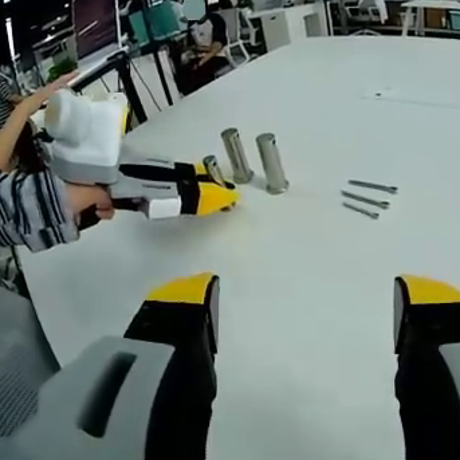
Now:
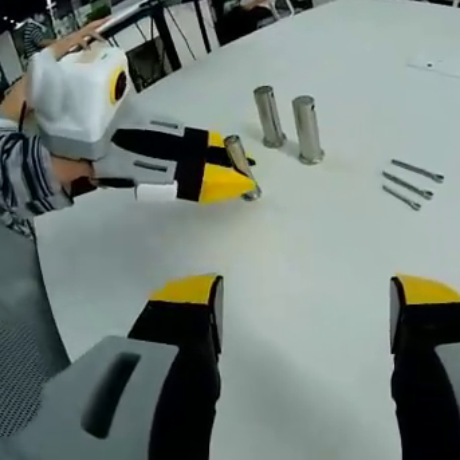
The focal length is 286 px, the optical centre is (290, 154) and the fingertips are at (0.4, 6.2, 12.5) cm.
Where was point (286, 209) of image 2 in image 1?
[261, 232]
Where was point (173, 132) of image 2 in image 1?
[166, 165]
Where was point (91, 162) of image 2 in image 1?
[107, 186]
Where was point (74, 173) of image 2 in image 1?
[86, 201]
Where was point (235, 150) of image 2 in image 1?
[216, 174]
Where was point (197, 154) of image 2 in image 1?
[190, 178]
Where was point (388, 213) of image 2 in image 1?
[351, 224]
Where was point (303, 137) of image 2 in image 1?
[269, 170]
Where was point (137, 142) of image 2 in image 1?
[140, 172]
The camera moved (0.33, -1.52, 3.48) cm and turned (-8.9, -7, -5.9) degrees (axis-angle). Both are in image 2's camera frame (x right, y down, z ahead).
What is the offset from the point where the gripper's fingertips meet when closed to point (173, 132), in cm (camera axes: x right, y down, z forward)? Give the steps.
Match in image 1: (166, 165)
Lens distortion: too large to triangulate
Depth by eye ≈ 22.9 cm
Right of the camera ≈ -10.0 cm
Down from the camera ≈ -1.9 cm
From the fingertips = (right, down, depth) − fingertips = (-10.0, -1.9, 22.9) − (0.4, 6.2, 12.5) = (-10.4, -8.1, 10.4) cm
If I closed now, would that point be between the fingertips? no
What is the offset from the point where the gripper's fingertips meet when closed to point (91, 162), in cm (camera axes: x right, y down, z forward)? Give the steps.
Match in image 1: (107, 186)
Lens distortion: too large to triangulate
Depth by eye ≈ 16.8 cm
Right of the camera ≈ -14.2 cm
Down from the camera ≈ 0.6 cm
From the fingertips = (right, down, depth) − fingertips = (-14.2, 0.6, 16.8) − (0.4, 6.2, 12.5) = (-14.6, -5.6, 4.3) cm
If I closed now, would that point be between the fingertips? no
